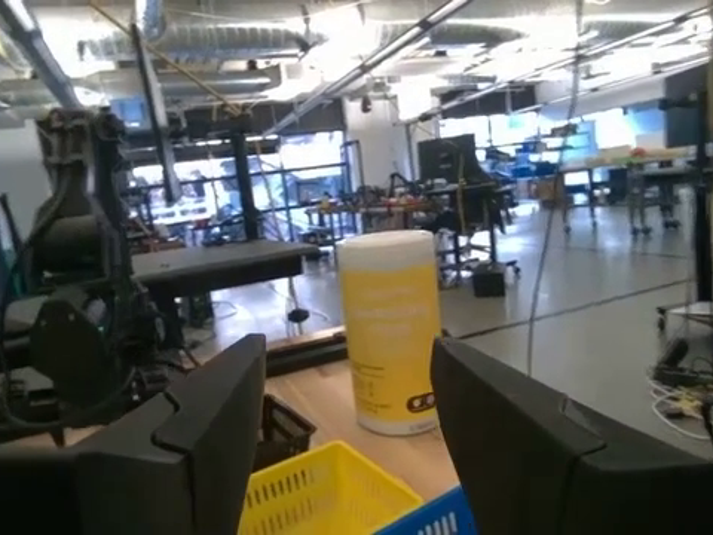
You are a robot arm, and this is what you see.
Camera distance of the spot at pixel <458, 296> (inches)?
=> 171.3 inches
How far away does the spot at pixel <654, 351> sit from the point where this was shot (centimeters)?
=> 284.8 centimeters
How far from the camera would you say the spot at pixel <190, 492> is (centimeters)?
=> 5.7 centimeters
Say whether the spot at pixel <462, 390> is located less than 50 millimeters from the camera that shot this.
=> no
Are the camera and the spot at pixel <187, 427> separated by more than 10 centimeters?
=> no
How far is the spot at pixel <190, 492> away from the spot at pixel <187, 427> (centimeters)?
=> 0.8 centimeters
